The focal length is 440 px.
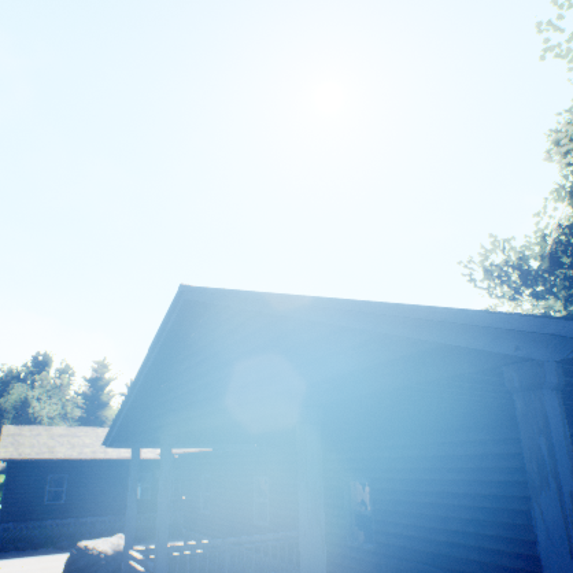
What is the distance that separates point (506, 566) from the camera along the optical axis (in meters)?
7.18

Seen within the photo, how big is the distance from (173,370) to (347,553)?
6.48 meters

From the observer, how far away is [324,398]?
435 centimetres

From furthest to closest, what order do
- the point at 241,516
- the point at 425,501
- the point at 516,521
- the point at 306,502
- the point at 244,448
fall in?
the point at 241,516
the point at 244,448
the point at 425,501
the point at 516,521
the point at 306,502

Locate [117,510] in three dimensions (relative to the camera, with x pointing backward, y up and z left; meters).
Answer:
(-25.51, -13.95, 10.44)

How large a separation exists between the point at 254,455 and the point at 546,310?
2508 centimetres

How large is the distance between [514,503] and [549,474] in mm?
6090

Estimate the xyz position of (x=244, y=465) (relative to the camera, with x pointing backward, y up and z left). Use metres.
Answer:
(-15.63, -6.74, 1.56)

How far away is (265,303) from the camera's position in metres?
4.71

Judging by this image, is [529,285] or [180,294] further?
[529,285]

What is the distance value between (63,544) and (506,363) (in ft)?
81.9

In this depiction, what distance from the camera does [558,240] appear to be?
23980 millimetres

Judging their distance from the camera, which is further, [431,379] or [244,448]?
[244,448]

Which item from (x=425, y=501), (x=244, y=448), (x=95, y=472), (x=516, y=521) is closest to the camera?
(x=516, y=521)

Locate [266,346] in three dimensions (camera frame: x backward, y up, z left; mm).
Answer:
(-5583, -810, 260)

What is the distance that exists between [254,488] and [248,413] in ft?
34.8

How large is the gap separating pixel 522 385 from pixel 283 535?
1109 cm

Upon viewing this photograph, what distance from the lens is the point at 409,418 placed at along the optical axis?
6.01 meters

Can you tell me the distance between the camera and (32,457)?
2331 centimetres

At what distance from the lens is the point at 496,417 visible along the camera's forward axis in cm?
606

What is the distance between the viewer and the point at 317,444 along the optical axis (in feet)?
14.8

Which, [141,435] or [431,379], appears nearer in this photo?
[431,379]

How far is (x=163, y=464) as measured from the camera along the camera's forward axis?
8276 mm
